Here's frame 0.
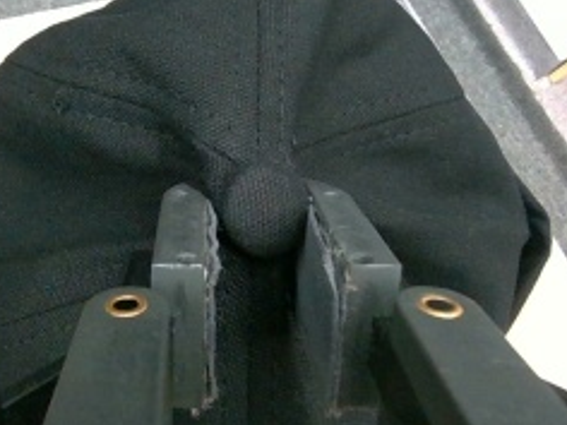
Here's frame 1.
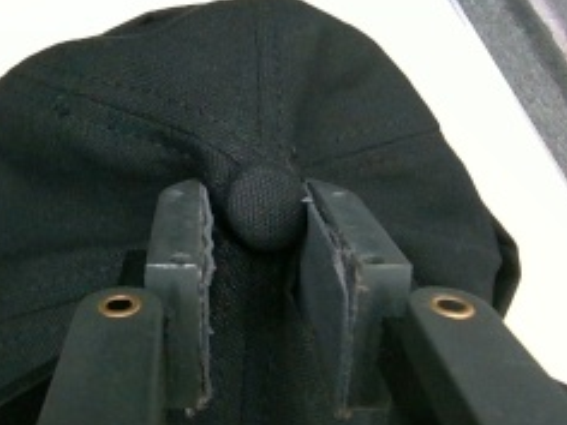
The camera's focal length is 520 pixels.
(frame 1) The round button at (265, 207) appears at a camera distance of 97 mm.
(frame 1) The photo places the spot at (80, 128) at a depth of 117 mm.
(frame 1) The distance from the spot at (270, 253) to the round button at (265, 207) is 11 mm.
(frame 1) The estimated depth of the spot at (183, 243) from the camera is 81 mm.
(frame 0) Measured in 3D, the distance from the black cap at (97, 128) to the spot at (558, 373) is 480 mm.
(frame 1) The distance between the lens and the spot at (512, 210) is 459 mm.
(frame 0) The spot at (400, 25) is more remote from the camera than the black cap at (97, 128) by 43 mm.
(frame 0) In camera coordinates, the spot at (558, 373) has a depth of 485 mm.
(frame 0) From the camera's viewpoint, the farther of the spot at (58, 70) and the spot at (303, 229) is the spot at (58, 70).
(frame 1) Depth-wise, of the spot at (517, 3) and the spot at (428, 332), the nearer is the spot at (428, 332).
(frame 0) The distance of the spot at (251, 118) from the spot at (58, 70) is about 55 mm.
